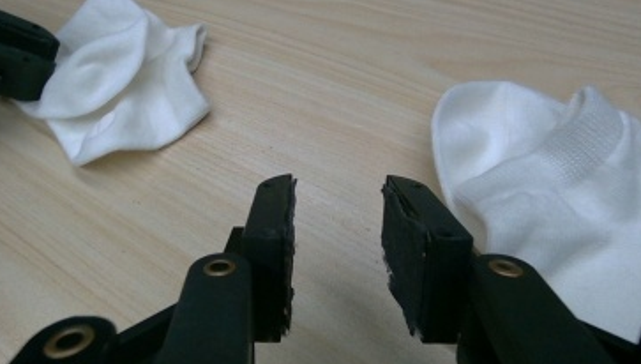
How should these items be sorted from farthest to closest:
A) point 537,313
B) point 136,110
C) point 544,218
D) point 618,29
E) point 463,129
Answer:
1. point 618,29
2. point 136,110
3. point 463,129
4. point 544,218
5. point 537,313

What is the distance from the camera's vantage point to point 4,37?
0.564 feet

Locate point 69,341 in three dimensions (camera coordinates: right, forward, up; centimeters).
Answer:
(-3.7, 5.5, -2.4)

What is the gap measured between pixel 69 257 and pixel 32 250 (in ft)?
0.06

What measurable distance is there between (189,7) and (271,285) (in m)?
0.21

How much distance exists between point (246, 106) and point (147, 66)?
54mm

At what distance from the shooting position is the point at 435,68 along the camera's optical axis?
0.611 ft

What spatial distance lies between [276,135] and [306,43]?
62mm

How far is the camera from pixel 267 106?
0.18 meters

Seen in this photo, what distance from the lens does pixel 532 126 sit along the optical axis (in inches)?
5.77

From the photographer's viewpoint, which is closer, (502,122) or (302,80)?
(502,122)

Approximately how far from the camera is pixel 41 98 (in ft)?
0.59

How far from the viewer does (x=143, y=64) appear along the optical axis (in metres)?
0.18

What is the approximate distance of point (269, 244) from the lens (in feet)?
0.24

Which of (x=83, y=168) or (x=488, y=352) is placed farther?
(x=83, y=168)

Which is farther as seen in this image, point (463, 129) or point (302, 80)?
point (302, 80)

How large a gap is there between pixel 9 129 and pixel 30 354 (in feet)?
0.58

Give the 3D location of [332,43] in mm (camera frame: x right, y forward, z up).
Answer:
(6, 201, 72)

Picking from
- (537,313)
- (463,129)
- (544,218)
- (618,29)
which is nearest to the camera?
(537,313)

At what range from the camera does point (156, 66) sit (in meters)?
0.19

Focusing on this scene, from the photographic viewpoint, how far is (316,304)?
12.9cm

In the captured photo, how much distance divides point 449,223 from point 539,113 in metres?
0.10

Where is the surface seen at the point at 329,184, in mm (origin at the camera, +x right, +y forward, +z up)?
(3, 154, -1)
